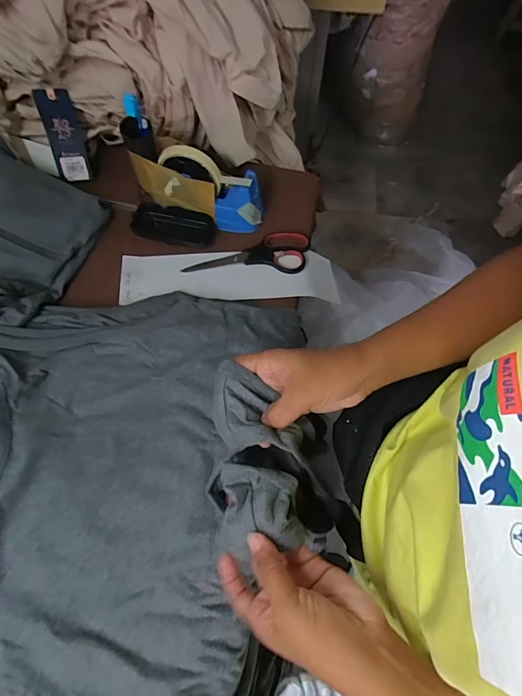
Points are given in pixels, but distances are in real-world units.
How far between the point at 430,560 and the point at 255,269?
40.9 centimetres

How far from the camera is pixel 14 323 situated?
47.2 centimetres

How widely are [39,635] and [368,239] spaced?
1.510 metres

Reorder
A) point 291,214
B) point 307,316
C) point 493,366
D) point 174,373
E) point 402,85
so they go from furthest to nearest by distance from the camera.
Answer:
point 402,85 > point 307,316 > point 291,214 > point 174,373 > point 493,366

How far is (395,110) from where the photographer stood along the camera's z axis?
1.571 m

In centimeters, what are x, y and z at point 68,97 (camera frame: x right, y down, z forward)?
(-26.5, -34.4, 53.1)

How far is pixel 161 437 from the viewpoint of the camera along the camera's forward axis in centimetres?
44.7

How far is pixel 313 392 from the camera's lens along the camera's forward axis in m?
0.308

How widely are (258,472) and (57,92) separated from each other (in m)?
0.567

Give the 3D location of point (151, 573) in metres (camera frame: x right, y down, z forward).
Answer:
(-0.111, 0.228, 0.391)

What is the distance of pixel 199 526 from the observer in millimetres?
406

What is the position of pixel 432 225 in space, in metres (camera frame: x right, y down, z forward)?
(0.700, -0.499, 1.571)

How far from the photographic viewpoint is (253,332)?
0.496m

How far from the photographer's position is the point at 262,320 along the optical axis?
0.507m

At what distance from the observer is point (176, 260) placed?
1.827 feet

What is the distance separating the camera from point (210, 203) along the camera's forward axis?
1.782 ft

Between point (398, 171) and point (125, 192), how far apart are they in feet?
4.825

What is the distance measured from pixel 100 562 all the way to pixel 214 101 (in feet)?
1.922

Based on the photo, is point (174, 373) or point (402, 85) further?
point (402, 85)

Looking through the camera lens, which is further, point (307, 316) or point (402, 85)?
point (402, 85)

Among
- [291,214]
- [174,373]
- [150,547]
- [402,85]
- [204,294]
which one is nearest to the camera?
[150,547]

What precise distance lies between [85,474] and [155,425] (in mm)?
88

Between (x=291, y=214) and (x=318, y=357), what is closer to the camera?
(x=318, y=357)
